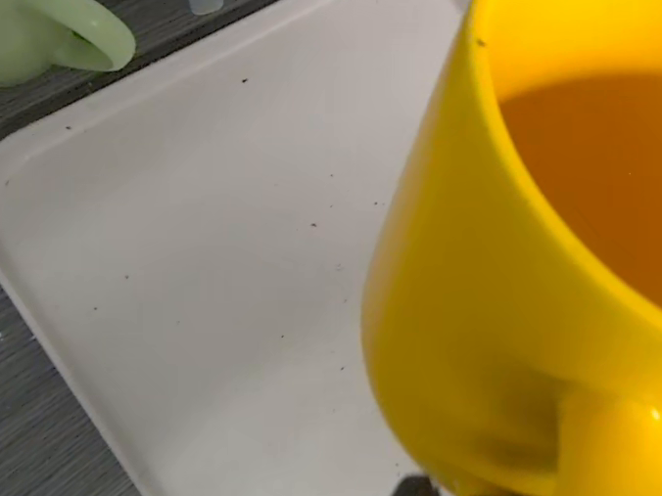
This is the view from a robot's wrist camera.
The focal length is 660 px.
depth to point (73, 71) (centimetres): 37.6
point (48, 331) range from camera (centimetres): 35.2
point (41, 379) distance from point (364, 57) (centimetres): 21.0
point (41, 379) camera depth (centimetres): 35.5
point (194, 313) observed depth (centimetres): 36.1
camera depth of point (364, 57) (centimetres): 38.7
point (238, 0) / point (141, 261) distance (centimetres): 14.2
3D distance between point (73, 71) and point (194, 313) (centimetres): 13.0
